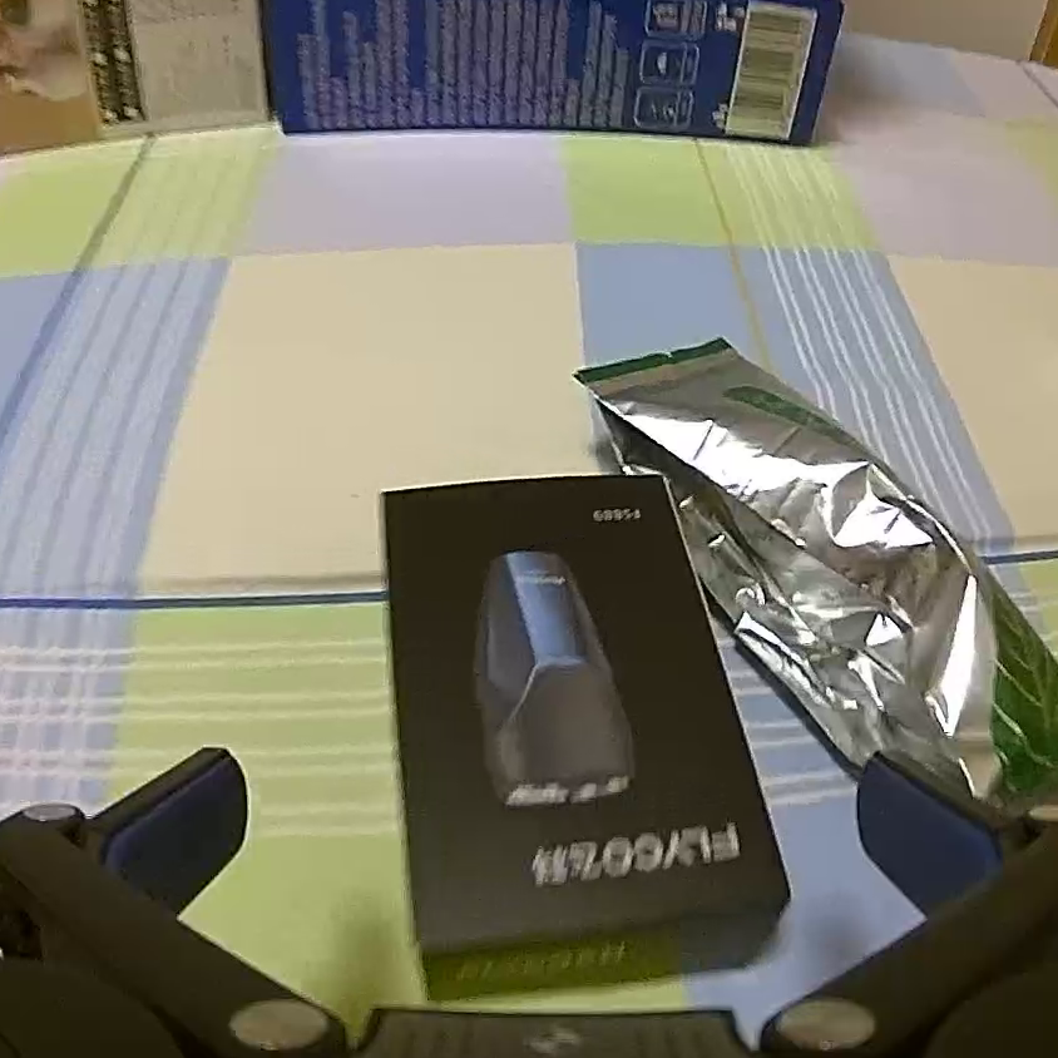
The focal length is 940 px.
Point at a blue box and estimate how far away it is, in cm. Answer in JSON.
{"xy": [466, 39], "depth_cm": 40.1}
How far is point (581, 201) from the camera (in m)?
0.406
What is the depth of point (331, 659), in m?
0.256
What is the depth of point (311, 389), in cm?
32.1
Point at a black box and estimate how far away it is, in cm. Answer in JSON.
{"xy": [578, 775], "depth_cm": 19.6}
